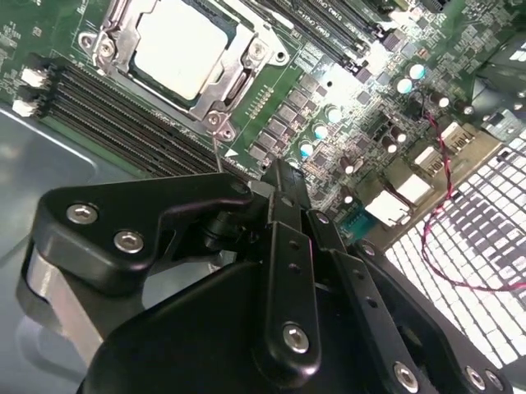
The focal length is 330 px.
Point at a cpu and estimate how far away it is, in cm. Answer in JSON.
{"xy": [177, 45], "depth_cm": 17.7}
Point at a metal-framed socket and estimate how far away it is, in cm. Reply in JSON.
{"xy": [233, 91], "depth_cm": 19.1}
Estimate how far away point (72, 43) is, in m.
0.19
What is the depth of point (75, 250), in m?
0.07
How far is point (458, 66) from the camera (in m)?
0.18
